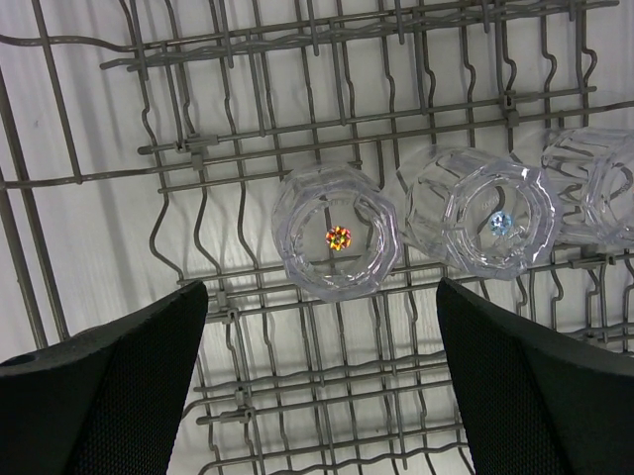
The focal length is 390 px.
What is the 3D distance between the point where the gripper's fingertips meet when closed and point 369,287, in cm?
6.7

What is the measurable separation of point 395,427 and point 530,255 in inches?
7.66

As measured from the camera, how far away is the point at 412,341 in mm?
313

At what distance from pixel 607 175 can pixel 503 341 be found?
0.166m

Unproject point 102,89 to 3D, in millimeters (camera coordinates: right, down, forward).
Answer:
(-158, -107, 275)

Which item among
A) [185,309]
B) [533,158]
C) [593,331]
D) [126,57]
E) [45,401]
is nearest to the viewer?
[45,401]

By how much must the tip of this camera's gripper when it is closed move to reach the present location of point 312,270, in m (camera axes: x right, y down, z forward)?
(-0.004, -0.002, 0.058)

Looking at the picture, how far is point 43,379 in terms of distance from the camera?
0.065 m

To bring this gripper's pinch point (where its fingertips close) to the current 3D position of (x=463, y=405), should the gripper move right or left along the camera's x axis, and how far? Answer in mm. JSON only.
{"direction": "right", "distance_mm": 45}

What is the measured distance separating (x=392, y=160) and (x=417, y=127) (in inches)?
1.19

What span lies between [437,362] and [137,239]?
25.7 cm

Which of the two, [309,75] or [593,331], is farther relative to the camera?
[593,331]

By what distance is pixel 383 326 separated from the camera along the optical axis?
1.017ft

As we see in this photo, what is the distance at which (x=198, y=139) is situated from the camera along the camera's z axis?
10.96 inches

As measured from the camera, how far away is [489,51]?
0.910 feet

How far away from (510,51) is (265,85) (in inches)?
7.02

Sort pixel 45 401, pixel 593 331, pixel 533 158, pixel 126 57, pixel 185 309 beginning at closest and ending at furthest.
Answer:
1. pixel 45 401
2. pixel 185 309
3. pixel 126 57
4. pixel 533 158
5. pixel 593 331

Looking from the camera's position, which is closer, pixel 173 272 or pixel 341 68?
pixel 341 68

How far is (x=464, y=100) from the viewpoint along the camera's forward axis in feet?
0.929

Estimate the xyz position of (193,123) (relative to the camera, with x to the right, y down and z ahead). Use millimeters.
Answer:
(-94, -84, 280)

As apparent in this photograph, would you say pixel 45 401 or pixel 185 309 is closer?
pixel 45 401

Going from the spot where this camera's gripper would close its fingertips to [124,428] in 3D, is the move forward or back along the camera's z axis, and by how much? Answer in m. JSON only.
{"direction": "back", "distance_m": 0.060}

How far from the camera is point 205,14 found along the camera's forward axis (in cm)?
26.6

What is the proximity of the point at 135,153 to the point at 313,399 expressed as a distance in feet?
0.775

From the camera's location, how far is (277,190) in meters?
0.290

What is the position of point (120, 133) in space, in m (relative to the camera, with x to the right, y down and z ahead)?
(-0.147, -0.077, 0.281)

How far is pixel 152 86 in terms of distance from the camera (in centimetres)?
27.5
